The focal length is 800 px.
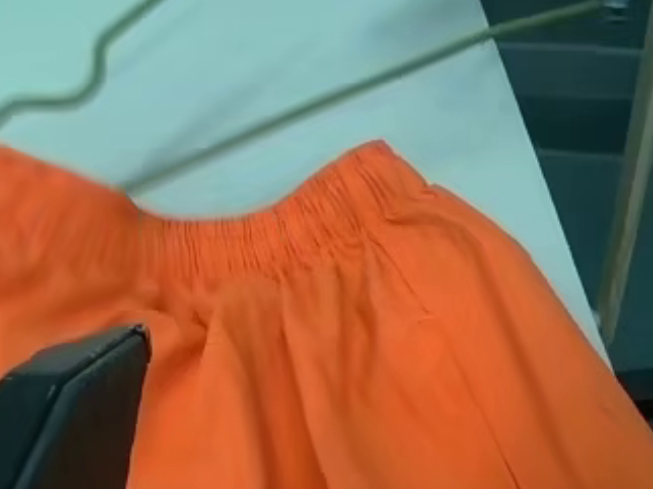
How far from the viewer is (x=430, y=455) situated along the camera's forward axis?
0.205m

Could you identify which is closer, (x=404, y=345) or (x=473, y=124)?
(x=404, y=345)

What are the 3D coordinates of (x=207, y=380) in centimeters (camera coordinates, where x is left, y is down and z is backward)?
(3.3, 3.8, -22.1)

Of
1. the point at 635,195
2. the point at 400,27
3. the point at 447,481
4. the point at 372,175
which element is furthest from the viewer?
the point at 635,195

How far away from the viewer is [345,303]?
0.803 feet

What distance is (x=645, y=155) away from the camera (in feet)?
2.681

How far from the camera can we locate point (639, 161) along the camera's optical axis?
2.669 feet

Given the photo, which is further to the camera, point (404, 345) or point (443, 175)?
point (443, 175)

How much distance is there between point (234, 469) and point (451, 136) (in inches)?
7.33

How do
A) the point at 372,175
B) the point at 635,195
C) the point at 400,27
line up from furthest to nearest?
1. the point at 635,195
2. the point at 400,27
3. the point at 372,175

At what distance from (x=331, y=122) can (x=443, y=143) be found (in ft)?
0.169

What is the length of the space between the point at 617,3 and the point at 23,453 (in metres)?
0.285

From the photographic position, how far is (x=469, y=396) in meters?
0.215

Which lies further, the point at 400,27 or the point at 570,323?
the point at 400,27

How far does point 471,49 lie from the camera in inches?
15.17

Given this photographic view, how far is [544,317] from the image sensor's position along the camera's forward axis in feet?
0.732

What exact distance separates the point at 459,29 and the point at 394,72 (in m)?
0.048

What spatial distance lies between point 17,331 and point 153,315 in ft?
0.134

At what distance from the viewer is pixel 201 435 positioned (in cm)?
20.8

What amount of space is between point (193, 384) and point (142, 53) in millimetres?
246

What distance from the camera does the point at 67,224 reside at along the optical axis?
0.263 meters

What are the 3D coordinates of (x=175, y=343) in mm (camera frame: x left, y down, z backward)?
(45, 30, -235)

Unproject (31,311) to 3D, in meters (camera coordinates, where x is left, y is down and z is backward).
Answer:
(0.091, 0.021, -0.247)
